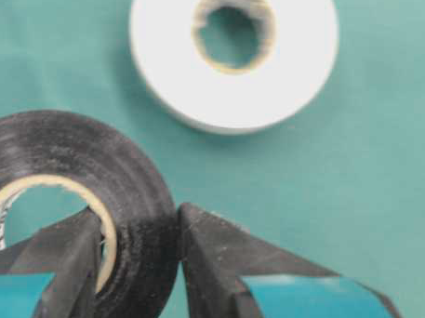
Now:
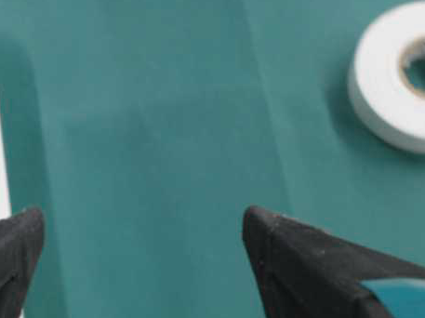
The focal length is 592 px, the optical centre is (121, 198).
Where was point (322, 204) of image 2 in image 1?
hidden
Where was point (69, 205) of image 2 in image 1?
out of view
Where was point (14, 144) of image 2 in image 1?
out of view
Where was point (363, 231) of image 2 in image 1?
hidden
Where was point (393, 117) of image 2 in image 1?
[182, 101]
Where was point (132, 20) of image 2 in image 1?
out of view
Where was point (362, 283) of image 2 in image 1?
on the gripper
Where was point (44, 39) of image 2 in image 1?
out of view
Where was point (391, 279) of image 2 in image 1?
on the gripper
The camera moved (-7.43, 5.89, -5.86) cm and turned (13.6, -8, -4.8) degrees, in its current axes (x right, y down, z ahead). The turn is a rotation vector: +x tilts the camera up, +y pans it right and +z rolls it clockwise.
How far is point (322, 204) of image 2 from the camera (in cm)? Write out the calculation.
Match in image 1: hidden, so can't triangulate
Estimated depth ≈ 29.4 cm
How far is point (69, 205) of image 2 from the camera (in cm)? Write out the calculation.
Match in image 1: out of view, so can't triangulate
Estimated depth ≈ 30.9 cm
